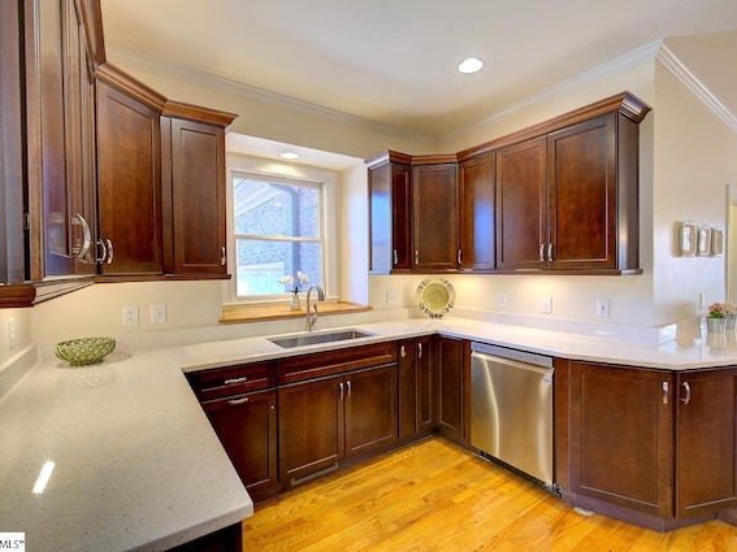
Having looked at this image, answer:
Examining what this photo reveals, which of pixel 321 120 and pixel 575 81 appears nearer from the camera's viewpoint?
pixel 575 81

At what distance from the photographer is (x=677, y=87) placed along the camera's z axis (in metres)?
2.46

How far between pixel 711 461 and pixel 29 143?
292 centimetres

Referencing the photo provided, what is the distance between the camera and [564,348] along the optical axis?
7.16 feet

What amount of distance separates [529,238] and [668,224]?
0.87m

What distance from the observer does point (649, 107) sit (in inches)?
87.5

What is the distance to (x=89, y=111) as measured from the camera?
1.47 m

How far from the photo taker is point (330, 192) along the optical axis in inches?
140

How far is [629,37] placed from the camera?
2.11 meters

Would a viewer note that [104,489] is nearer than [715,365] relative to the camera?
Yes

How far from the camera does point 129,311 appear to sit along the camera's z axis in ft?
7.75

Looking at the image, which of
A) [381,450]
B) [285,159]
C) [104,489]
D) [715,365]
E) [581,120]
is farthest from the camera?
[285,159]

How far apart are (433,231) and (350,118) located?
122 centimetres

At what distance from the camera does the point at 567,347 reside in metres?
2.21

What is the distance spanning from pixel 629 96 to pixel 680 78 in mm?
821

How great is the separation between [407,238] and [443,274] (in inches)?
22.1

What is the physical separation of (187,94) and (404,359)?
2.40 meters

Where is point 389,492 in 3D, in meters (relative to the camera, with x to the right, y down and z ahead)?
(0.13, 1.35, 2.30)

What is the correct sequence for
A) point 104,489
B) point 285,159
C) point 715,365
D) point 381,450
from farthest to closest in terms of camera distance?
1. point 285,159
2. point 381,450
3. point 715,365
4. point 104,489

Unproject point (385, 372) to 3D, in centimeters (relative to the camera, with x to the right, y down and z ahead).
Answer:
(13, 70, 270)

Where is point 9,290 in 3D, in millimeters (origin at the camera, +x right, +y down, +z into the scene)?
(-599, 24, 640)

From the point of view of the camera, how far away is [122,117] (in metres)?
1.88
